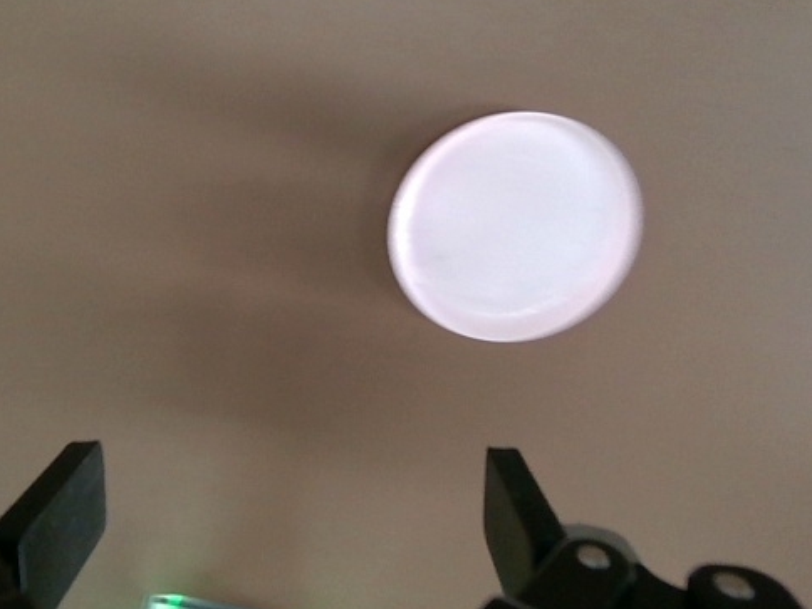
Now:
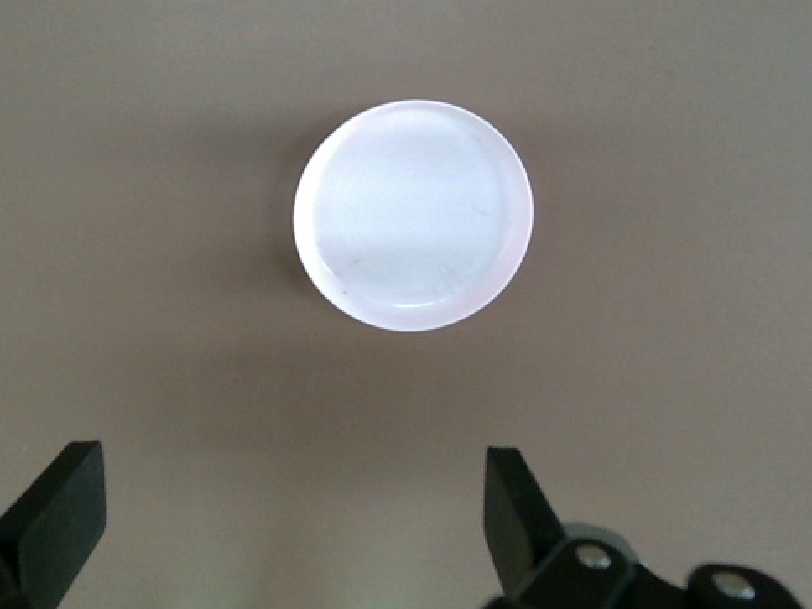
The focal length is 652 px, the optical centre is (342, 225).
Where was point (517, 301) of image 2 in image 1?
[579, 331]
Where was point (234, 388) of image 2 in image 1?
[278, 352]
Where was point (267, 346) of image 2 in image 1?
[325, 319]
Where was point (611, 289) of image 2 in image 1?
[669, 341]
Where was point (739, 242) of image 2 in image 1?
[798, 325]
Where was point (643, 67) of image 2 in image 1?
[771, 139]
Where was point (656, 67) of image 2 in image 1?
[783, 143]
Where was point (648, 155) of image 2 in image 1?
[746, 223]
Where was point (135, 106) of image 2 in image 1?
[264, 44]
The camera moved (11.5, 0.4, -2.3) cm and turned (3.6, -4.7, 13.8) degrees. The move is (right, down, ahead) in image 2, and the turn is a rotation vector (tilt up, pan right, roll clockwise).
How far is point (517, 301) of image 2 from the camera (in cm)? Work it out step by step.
Same point in image 1: (579, 331)
Lens distortion: small
Without the rotation = (579, 331) rotated by (-3.6, 4.7, -13.8) degrees = (668, 308)
Parallax in x = 668 − 517 = 151 px
Pixels from centre = 668 − 342 = 326 px
Depth = (focal length × move right − pixels from centre × move ahead) ÷ parallax = (652 × 11.5 − 326 × (-2.3)) ÷ 151 = (7498 − (-749.8)) ÷ 151 = 8247.8 ÷ 151 = 54.6 cm
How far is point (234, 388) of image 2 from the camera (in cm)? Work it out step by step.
Same point in image 1: (278, 352)
Lens distortion: small
Without the rotation = (278, 352) rotated by (-3.6, 4.7, -13.8) degrees = (368, 400)
Parallax in x = 368 − 234 = 134 px
Pixels from centre = 368 − 342 = 26 px
Depth = (focal length × move right − pixels from centre × move ahead) ÷ parallax = (652 × 11.5 − 26 × (-2.3)) ÷ 134 = (7498 − (-59.8)) ÷ 134 = 7557.8 ÷ 134 = 56.4 cm
